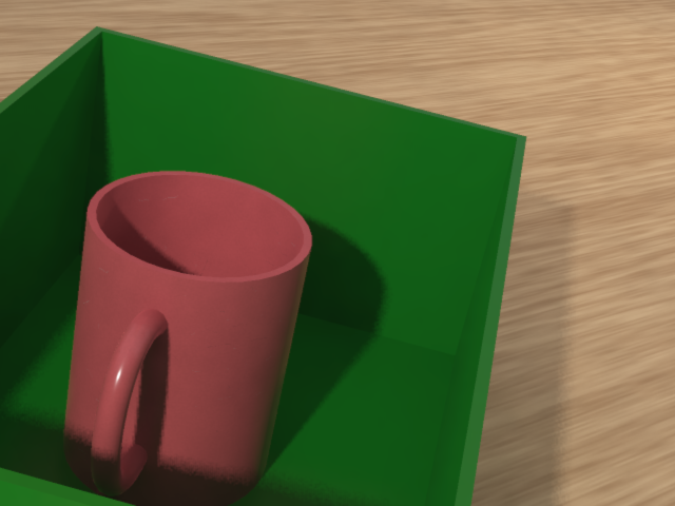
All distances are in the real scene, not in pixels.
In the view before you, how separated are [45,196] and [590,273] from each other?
0.321 meters

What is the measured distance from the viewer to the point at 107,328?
0.436 m

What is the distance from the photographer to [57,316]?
0.565 metres

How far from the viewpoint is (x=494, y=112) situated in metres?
0.904

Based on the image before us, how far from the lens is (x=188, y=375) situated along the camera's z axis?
1.425 ft

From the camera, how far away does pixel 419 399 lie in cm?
56.2

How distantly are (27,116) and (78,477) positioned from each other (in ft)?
0.470

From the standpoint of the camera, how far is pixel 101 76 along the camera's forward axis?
0.569 metres

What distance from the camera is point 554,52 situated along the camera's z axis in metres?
1.055

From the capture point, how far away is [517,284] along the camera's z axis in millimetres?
682

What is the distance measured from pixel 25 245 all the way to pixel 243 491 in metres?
0.146

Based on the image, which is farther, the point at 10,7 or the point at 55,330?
the point at 10,7

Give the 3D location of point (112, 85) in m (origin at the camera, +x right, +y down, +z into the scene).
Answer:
(-0.103, -0.077, 0.571)

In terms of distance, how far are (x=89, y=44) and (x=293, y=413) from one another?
0.185 metres

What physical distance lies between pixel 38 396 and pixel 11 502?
0.221m

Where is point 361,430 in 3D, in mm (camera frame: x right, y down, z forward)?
(10, 76, 534)

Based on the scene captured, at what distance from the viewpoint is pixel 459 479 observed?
327mm

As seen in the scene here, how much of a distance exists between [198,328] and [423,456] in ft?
0.473

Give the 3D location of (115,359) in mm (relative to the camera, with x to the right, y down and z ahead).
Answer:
(-72, 35, 402)
